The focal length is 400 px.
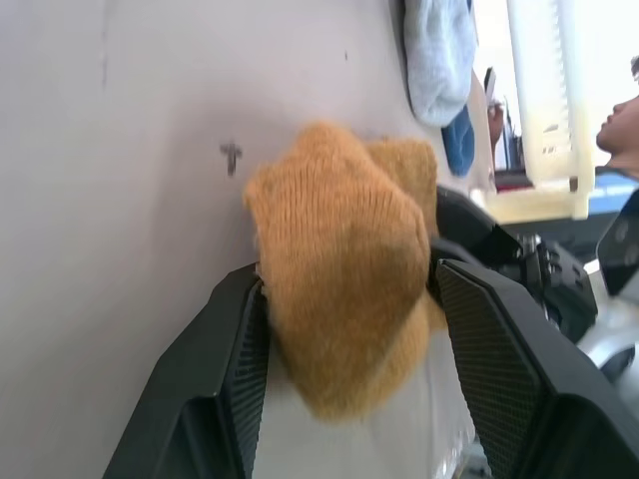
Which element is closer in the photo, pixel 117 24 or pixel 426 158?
pixel 117 24

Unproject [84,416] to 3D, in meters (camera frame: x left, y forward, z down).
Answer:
(0.038, 0.062, 0.028)

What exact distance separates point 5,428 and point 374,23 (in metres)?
0.220

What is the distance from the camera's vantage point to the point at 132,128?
7.6cm

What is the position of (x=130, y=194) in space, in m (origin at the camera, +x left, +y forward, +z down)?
(0.036, 0.074, -0.009)

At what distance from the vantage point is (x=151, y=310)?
7.2cm

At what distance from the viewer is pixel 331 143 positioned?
0.101 meters

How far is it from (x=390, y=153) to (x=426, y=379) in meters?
0.124

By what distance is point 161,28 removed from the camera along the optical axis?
0.085 meters

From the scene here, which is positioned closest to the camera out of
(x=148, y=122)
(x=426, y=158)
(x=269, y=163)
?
(x=148, y=122)

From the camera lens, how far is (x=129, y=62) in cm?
7.7

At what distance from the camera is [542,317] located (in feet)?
0.227

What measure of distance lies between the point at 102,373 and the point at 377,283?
0.056 metres

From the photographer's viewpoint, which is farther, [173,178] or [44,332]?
[173,178]

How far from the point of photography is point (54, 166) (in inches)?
2.46

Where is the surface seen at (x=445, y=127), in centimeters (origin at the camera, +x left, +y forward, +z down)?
(-10.3, 31.9, -9.4)

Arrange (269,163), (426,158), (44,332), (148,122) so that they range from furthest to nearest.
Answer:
1. (426,158)
2. (269,163)
3. (148,122)
4. (44,332)

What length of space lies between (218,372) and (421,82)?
0.224 m

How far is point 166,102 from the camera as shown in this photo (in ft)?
0.275

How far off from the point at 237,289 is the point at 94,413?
3.2 centimetres

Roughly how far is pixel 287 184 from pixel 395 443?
130 millimetres

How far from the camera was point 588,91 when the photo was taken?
298 mm

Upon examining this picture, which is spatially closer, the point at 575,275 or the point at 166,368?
the point at 166,368
